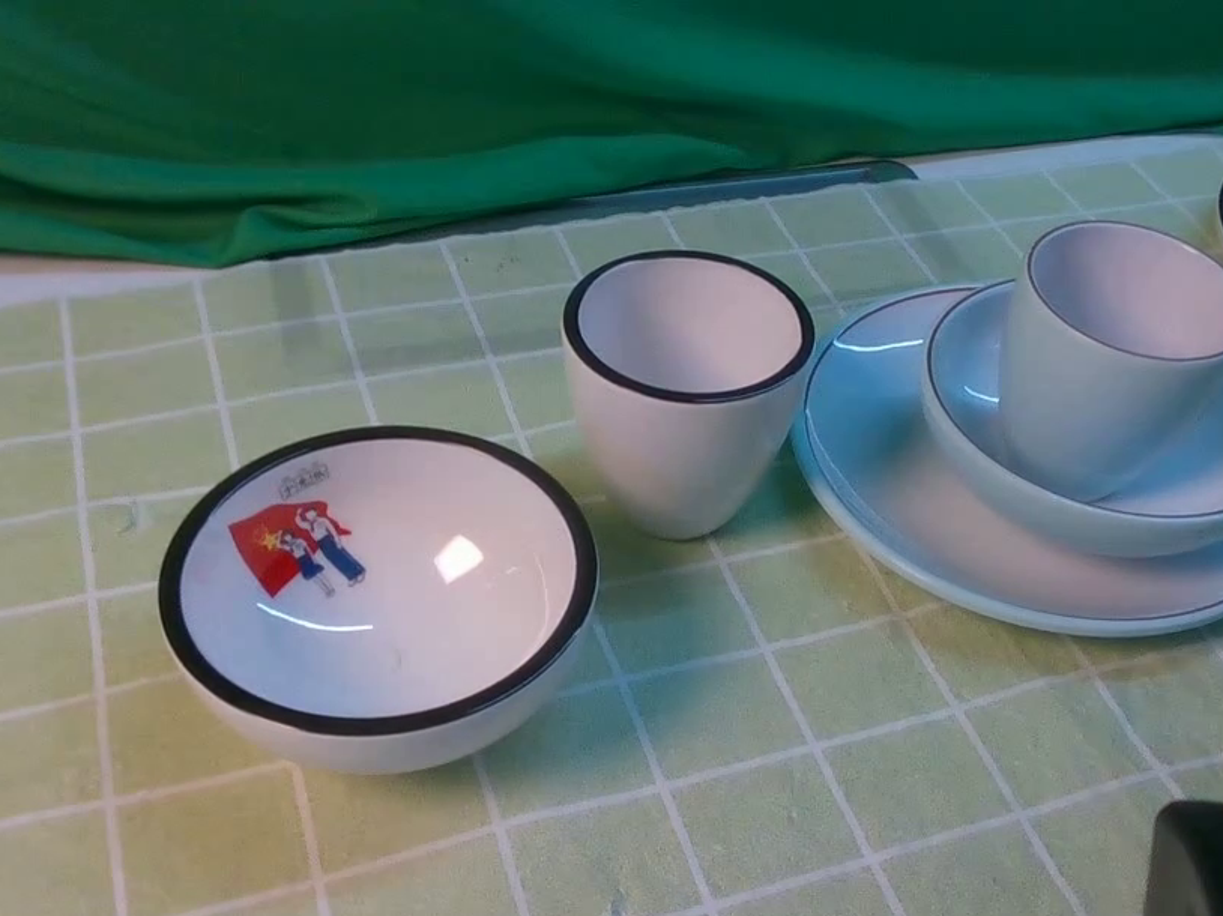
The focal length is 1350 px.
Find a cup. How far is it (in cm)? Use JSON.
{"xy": [687, 328], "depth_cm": 44.1}
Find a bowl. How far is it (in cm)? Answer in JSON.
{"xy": [380, 565], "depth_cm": 41.1}
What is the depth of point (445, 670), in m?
0.391
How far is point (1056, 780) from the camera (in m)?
0.398
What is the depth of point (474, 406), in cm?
48.8
